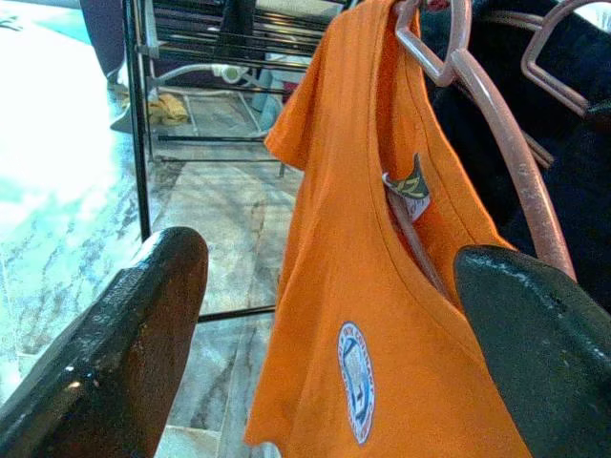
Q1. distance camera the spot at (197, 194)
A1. ~118.7 centimeters.

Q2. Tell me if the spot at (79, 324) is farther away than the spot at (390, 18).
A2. No.

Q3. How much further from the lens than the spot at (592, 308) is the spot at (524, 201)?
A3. ~7.0 centimeters.

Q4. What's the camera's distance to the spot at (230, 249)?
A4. ~105.1 centimeters.

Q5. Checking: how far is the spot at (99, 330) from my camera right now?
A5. ~6.1 centimeters.

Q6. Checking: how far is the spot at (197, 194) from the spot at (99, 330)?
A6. ~117.3 centimeters.

